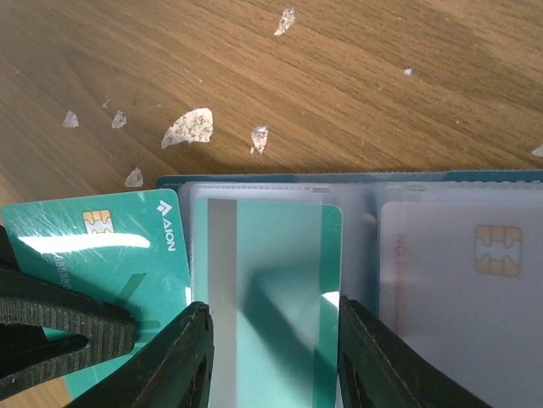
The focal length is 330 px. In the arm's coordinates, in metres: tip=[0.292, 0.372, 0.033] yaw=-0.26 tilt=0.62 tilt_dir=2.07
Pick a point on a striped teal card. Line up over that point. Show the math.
Striped teal card: pixel (271, 256)
Going straight down, the gripper lands at: (280, 314)
Offset right in the image ≈ -0.002 m
Offset up in the image ≈ 0.017 m
Image right, in the arm's axes = (cos(yaw), sin(yaw)) = (cos(-0.26), sin(-0.26)) = (0.966, -0.257)
Image up, in the arm's axes = (-sin(yaw), cos(yaw)) = (0.257, 0.966)
Move = offset right * image right + offset up * image up = -0.002 * (0.966, -0.257) + 0.017 * (0.257, 0.966) = (0.002, 0.017) m
New position = tip + move = (0.292, 0.372) + (0.002, 0.017) = (0.294, 0.389) m
Length of the move = sqrt(0.002^2 + 0.017^2) = 0.017 m
Already lined up (within 0.02 m)? 0.017 < 0.02, so yes
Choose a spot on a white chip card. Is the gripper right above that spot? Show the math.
White chip card: pixel (458, 288)
Going straight down, the gripper lands at: (280, 314)
Offset right in the image ≈ 0.047 m
Offset up in the image ≈ 0.013 m
Image right, in the arm's axes = (cos(yaw), sin(yaw)) = (cos(-0.26), sin(-0.26)) = (0.966, -0.257)
Image up, in the arm's axes = (-sin(yaw), cos(yaw)) = (0.257, 0.966)
Move = offset right * image right + offset up * image up = 0.047 * (0.966, -0.257) + 0.013 * (0.257, 0.966) = (0.049, 0.000) m
New position = tip + move = (0.292, 0.372) + (0.049, 0.000) = (0.341, 0.372) m
Length of the move = sqrt(0.049^2 + 0.000^2) = 0.049 m
Lined up (within 0.02 m)? 0.049 >= 0.02, so no
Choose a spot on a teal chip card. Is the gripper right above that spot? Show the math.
Teal chip card: pixel (102, 246)
Going straight down, the gripper lands at: (280, 314)
Offset right in the image ≈ -0.057 m
Offset up in the image ≈ 0.019 m
Image right, in the arm's axes = (cos(yaw), sin(yaw)) = (cos(-0.26), sin(-0.26)) = (0.966, -0.257)
Image up, in the arm's axes = (-sin(yaw), cos(yaw)) = (0.257, 0.966)
Move = offset right * image right + offset up * image up = -0.057 * (0.966, -0.257) + 0.019 * (0.257, 0.966) = (-0.050, 0.033) m
New position = tip + move = (0.292, 0.372) + (-0.050, 0.033) = (0.242, 0.405) m
Length of the move = sqrt((-0.050)^2 + 0.033^2) = 0.060 m
Lined up (within 0.02 m)? 0.060 >= 0.02, so no
